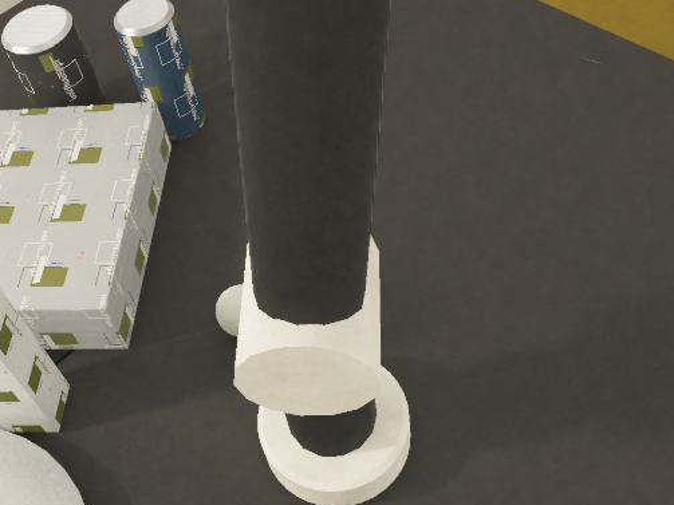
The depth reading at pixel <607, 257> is 676 millimeters.
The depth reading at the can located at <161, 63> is 719 millimeters.
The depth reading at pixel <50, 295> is 626 millimeters.
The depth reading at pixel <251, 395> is 468 millimeters.
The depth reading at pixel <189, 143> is 794 millimeters.
